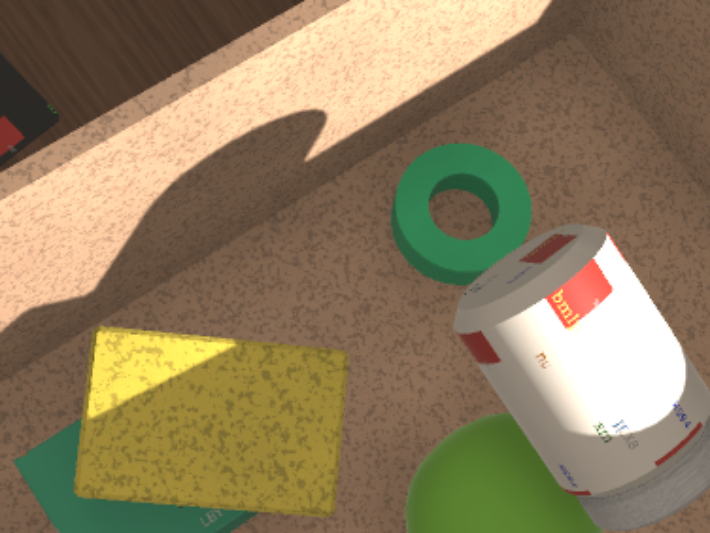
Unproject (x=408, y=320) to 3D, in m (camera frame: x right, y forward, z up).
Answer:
(0.024, 0.610, -0.024)

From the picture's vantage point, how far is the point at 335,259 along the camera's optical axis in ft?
2.02

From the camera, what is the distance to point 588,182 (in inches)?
25.17

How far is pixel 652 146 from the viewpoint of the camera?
0.65 metres

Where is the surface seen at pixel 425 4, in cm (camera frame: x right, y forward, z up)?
(2.7, 51.6, 9.9)

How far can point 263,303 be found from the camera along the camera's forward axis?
1.990 feet

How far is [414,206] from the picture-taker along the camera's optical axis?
1.992 feet

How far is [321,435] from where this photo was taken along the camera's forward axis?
52.5 cm

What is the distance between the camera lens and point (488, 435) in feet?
1.72

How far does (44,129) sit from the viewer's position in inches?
24.69

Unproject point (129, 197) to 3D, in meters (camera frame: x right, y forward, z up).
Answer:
(-0.082, 0.498, 0.025)

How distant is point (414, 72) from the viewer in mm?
574
